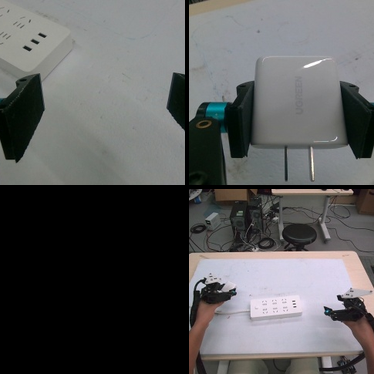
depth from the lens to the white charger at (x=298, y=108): 0.093 m
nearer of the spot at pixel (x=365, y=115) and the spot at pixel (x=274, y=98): The spot at pixel (x=365, y=115)
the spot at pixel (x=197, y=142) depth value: 0.061 m
